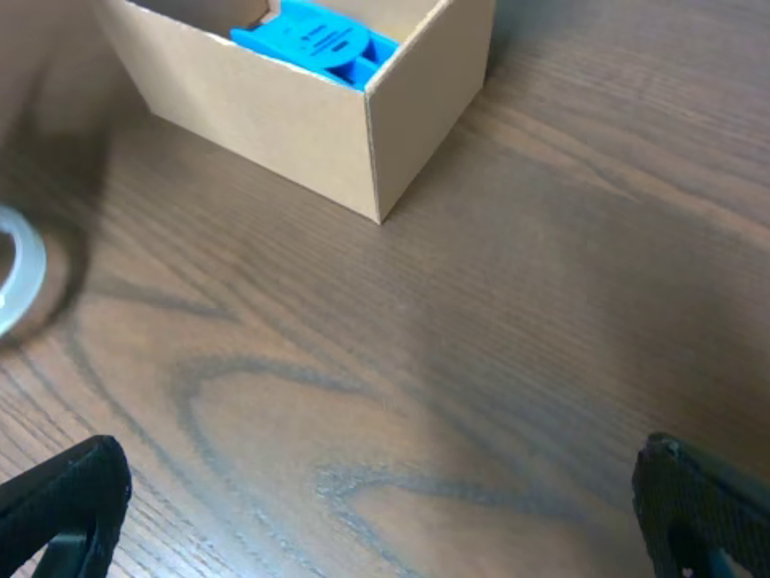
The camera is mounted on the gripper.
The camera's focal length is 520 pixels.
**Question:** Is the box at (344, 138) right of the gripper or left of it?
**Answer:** Left.

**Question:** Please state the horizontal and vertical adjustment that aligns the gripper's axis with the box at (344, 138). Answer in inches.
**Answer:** 0.7in left and 1.2in up.

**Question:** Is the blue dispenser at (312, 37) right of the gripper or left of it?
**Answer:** Left.

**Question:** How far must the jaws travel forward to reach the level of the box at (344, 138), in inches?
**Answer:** 7.7in.

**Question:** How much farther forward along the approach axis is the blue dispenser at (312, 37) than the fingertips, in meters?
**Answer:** 0.310m.

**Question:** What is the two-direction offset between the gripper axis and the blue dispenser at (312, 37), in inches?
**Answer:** 1.8in left and 3.1in up.

